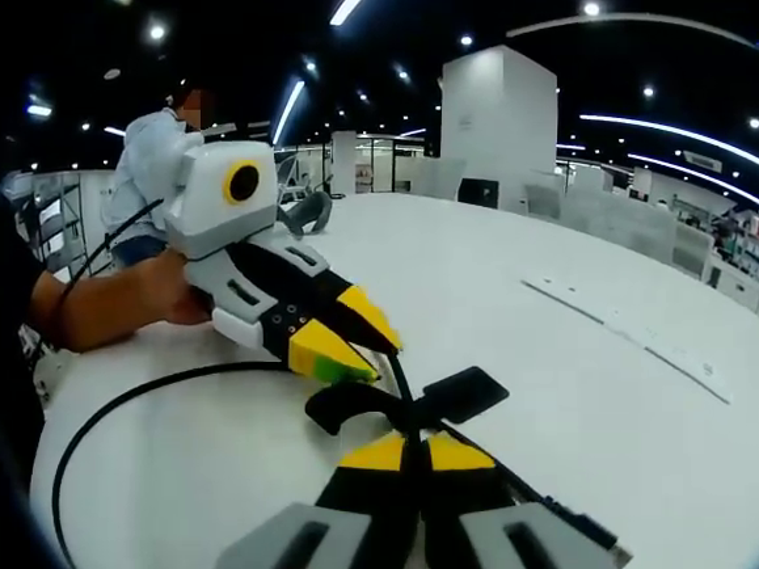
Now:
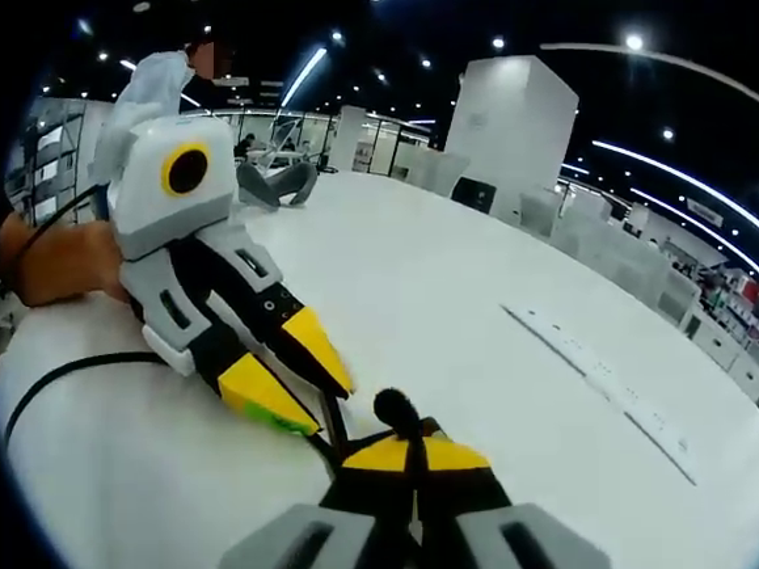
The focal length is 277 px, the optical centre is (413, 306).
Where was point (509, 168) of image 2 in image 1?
[506, 160]
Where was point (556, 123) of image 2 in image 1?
[540, 106]
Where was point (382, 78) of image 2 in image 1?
[364, 97]
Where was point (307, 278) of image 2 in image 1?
hidden
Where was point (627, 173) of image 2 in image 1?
[621, 140]
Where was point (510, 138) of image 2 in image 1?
[501, 130]
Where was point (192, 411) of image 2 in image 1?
[271, 394]
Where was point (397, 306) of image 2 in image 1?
[429, 293]
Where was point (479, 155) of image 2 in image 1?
[474, 153]
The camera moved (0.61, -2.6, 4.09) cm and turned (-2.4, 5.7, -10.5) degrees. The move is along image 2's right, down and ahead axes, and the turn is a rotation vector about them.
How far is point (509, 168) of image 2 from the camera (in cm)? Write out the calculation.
Match in image 1: (506, 160)
Lens distortion: too large to triangulate
Depth by eye ≈ 249.2 cm
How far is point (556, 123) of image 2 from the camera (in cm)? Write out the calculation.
Match in image 1: (540, 106)
Lens distortion: too large to triangulate
Depth by eye ≈ 240.9 cm
